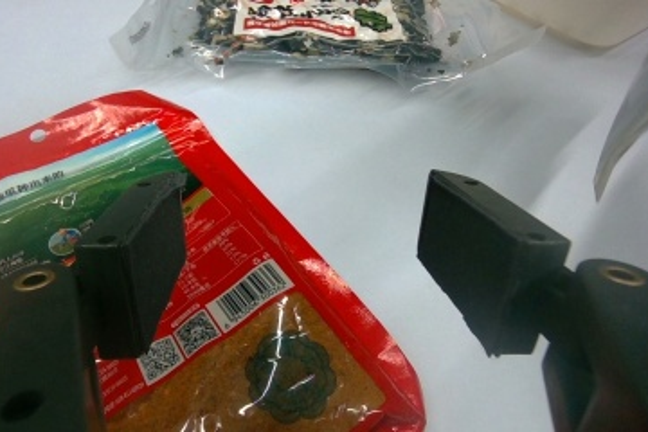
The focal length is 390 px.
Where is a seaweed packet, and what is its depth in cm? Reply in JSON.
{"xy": [420, 40], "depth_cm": 26.9}
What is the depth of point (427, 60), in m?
0.26
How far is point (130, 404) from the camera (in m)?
0.12
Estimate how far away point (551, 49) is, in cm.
30.8
